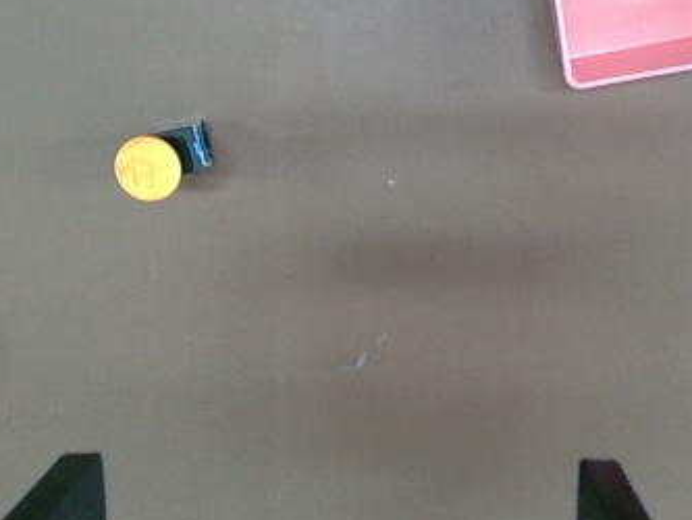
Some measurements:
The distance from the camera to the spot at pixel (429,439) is 60.7 cm.
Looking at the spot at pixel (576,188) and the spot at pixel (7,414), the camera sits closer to the spot at pixel (576,188).
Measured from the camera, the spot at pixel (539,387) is 58.4 cm away.
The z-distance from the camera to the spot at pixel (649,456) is 59.3 cm.
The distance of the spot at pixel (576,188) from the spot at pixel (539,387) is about 15.0 cm.
